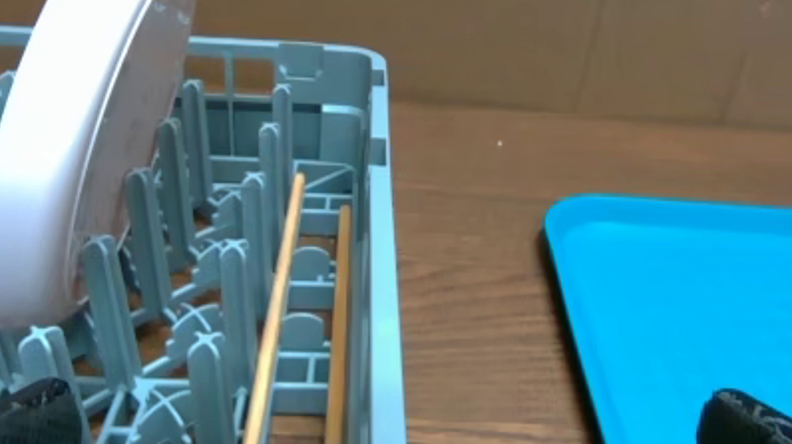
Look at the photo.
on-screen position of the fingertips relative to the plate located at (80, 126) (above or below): Below.
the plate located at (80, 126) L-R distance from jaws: Left by 9.5 cm.
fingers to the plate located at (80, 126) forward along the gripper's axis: 11.5 cm.
